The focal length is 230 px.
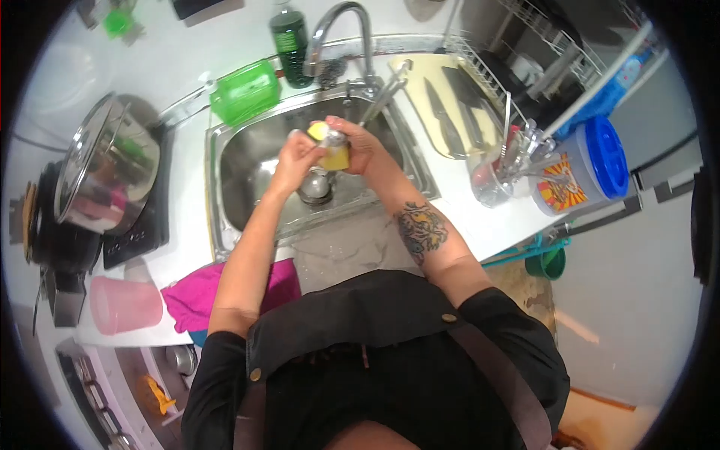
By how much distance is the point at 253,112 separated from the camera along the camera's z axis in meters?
0.46

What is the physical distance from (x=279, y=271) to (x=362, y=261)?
0.15 metres

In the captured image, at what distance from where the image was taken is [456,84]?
1.600 feet

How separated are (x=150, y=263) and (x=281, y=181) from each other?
1.360 ft

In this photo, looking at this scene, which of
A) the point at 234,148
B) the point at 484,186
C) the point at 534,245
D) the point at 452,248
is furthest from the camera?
the point at 534,245

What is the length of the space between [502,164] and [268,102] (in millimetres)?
526

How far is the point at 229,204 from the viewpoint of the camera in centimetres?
54.0

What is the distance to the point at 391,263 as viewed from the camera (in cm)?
40.7

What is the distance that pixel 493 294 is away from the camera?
22.0cm

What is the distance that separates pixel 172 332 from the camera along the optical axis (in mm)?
338

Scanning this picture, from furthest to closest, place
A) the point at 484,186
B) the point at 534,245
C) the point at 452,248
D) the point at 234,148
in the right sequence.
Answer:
the point at 534,245, the point at 234,148, the point at 484,186, the point at 452,248

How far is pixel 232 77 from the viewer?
1.339 feet

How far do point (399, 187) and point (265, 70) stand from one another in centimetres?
44.4

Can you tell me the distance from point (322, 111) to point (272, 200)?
12.39 inches

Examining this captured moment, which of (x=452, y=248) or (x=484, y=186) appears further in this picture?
(x=484, y=186)

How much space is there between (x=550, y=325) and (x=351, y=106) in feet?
6.41

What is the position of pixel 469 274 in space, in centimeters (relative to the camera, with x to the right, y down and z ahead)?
(14.4, 6.2, 26.7)

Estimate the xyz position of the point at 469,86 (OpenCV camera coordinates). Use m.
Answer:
(0.301, -0.377, 0.487)

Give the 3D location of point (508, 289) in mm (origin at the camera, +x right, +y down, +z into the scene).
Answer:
(1052, 440, 1317)

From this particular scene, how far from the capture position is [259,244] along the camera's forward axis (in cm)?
32.6

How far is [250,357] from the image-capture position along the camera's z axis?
0.20 metres
